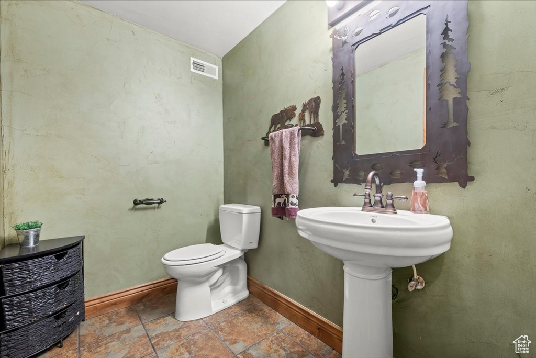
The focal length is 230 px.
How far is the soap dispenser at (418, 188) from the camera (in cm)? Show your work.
Opposite edges: (419, 168), (419, 213)
Real size ≈ 19.2 cm
Size in the image = 213 - 168 = 45 px
Distance = focal length * real size / size in the image = 230 * 19.2 / 45 = 98.1 cm
